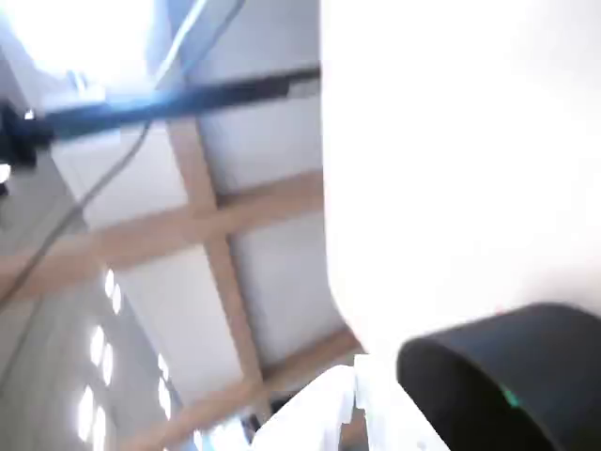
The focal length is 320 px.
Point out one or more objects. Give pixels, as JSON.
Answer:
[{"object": "pot", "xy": [498, 375]}]

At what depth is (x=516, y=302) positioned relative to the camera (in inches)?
8.12

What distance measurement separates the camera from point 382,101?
26.7 centimetres
